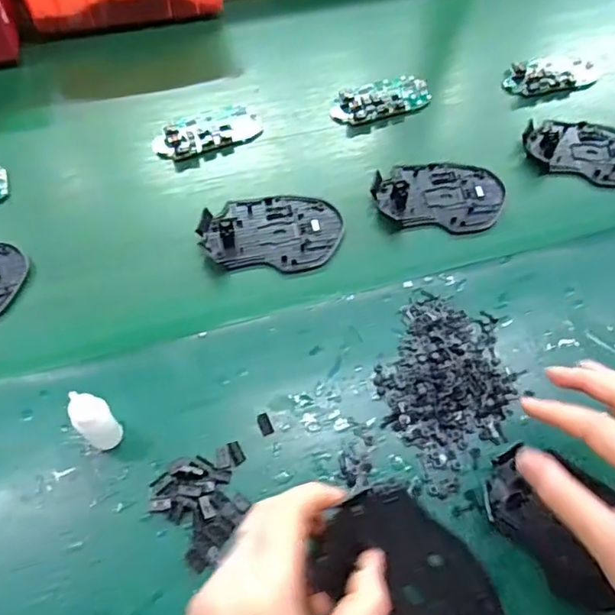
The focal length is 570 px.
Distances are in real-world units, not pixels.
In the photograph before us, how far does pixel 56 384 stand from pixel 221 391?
4.51 inches

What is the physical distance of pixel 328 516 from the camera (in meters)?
0.29

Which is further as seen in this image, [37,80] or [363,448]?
[37,80]

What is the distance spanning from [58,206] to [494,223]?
0.36 meters

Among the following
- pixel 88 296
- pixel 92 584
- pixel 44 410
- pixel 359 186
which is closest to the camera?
pixel 92 584

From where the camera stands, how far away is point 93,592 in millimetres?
339

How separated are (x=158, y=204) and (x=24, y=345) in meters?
0.15

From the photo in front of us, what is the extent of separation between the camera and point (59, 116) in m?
0.53

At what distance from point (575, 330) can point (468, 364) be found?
0.311 feet

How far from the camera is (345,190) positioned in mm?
494

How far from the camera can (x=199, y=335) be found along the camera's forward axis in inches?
16.31

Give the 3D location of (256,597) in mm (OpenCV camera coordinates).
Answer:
(-22, 124, 245)

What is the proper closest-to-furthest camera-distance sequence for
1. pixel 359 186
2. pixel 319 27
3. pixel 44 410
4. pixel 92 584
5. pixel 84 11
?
pixel 92 584 → pixel 44 410 → pixel 359 186 → pixel 84 11 → pixel 319 27

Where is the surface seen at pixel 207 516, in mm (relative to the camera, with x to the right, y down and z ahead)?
(-62, 129, 353)

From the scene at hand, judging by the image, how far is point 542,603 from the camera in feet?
1.13

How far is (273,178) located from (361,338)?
0.17 m

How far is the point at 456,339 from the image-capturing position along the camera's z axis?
0.42 meters

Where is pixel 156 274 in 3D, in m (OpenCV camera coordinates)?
(-0.118, -0.026, 0.444)

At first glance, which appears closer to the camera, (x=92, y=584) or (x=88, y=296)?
(x=92, y=584)

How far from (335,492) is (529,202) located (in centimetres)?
32.7

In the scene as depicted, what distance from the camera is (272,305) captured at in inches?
17.25

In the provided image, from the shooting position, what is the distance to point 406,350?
0.42 m

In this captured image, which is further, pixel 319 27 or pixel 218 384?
pixel 319 27
